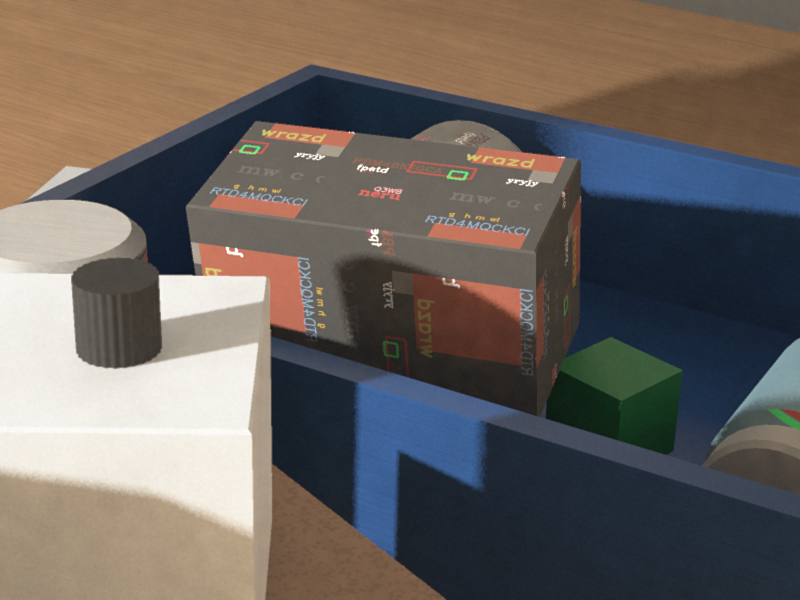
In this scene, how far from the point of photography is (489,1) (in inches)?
46.57

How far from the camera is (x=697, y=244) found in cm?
72.5

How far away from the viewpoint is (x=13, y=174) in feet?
2.850

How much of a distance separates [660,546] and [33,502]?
0.210 m

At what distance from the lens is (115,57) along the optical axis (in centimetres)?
104.8

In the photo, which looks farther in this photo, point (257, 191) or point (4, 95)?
point (4, 95)

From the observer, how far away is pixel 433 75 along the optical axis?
1.032m

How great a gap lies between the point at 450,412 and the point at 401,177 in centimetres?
11.0

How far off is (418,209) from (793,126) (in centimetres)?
46.1

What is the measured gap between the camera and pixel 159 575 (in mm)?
357

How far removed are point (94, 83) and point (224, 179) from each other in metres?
0.438

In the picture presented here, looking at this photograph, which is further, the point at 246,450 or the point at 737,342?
the point at 737,342

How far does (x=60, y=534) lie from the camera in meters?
0.352

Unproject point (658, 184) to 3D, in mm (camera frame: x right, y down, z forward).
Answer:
(113, -50, 724)

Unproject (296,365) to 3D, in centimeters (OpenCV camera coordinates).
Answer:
(-3.3, 2.1, 53.3)

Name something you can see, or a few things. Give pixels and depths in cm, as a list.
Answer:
- cube [618,395]: 59.2 cm

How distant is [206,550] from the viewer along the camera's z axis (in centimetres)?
35.4

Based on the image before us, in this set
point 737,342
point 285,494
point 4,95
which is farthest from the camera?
point 4,95
